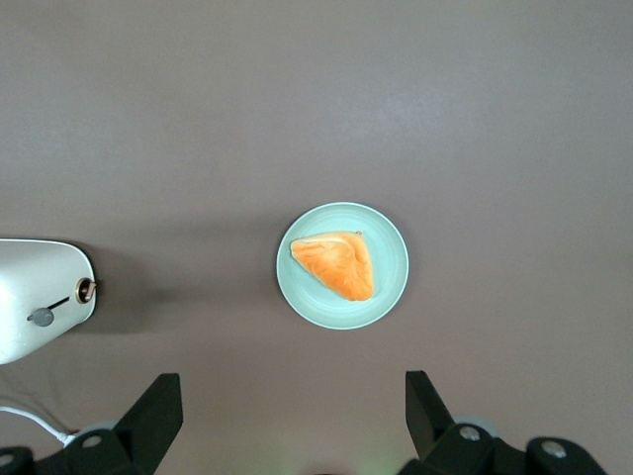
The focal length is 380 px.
Query: Say the depth of the point at (x=559, y=58).
A) 54.0 cm
B) 90.9 cm
C) 152.9 cm
Result: A) 54.0 cm
Query: Which is the closer of the two, the point at (x=171, y=422) or the point at (x=360, y=392)?
A) the point at (x=360, y=392)
B) the point at (x=171, y=422)
Result: B) the point at (x=171, y=422)
Query: Taking 30 cm as the threshold, is the point at (x=73, y=79) beyond it from the camera?
A) Yes
B) No
Result: A) Yes
Query: Estimate depth: the point at (x=357, y=205).
A) 113.3 cm
B) 57.6 cm
C) 29.3 cm
D) 14.9 cm
Result: B) 57.6 cm
Query: Give the 3D distance separating the point at (x=73, y=79) and the point at (x=171, y=422).
A) 116.2 cm
B) 60.3 cm
Result: B) 60.3 cm
Query: Find the distance between the point at (x=555, y=379) and the camera.
A) 63.6 cm
B) 42.6 cm
Result: A) 63.6 cm
Query: Say the depth of the point at (x=33, y=272).
A) 49.0 cm
B) 90.5 cm
Result: A) 49.0 cm
